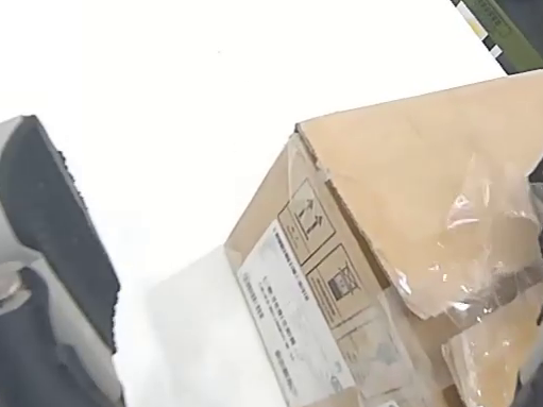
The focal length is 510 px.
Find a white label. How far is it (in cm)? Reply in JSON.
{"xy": [301, 349], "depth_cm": 31.7}
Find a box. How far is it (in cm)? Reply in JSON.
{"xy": [386, 248], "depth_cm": 24.9}
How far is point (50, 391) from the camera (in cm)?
6.8
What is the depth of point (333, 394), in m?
0.297
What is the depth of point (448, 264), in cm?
25.7
